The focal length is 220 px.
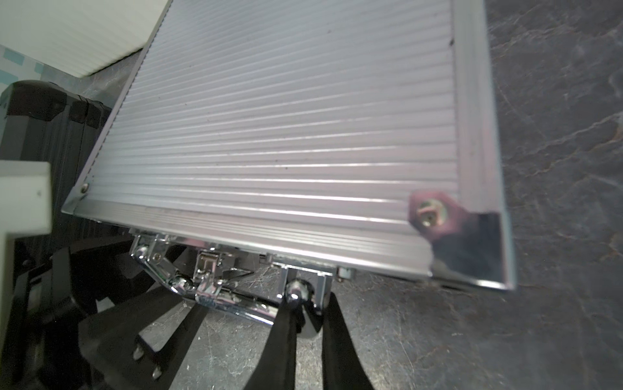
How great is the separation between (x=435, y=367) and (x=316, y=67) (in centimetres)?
15.9

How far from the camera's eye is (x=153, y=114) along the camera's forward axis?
131mm

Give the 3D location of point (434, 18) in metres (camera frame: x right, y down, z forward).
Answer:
(0.042, -0.052, 0.072)

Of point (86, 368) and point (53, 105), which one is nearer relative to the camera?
point (86, 368)

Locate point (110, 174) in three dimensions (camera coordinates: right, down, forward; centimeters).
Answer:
(-11.5, -0.8, 12.8)

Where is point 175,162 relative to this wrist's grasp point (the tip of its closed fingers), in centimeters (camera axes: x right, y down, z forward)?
(-6.3, -6.2, 0.9)

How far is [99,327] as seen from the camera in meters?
0.111

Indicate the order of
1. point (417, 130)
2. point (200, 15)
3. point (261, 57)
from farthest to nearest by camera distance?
point (200, 15) → point (261, 57) → point (417, 130)

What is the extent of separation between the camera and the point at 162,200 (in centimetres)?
9.9

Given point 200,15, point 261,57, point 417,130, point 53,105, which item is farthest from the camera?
point 53,105

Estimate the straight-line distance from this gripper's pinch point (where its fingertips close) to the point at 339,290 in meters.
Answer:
0.062

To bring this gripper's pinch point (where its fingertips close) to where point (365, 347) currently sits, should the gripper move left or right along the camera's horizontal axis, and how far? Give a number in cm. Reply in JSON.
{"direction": "right", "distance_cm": 3.7}

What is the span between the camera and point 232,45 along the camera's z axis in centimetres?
12.1

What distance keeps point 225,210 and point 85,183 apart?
0.121 meters

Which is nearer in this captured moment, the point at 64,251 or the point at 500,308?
the point at 500,308

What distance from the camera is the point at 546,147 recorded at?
120 millimetres

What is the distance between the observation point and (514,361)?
4.32 inches

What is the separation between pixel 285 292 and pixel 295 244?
2.5cm

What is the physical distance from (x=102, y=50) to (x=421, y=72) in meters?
0.466

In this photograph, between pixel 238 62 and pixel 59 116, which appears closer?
pixel 238 62

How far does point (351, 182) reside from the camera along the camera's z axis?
0.065 metres

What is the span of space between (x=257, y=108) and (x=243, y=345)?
17.1 cm

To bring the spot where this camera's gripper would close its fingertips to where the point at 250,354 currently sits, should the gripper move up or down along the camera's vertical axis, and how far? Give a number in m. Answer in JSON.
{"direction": "down", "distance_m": 0.070}

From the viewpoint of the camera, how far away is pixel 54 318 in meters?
0.120

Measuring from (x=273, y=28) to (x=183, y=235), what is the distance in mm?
100

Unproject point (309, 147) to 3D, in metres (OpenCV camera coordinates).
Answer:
(0.001, -0.013, 0.076)

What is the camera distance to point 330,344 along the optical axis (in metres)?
0.067
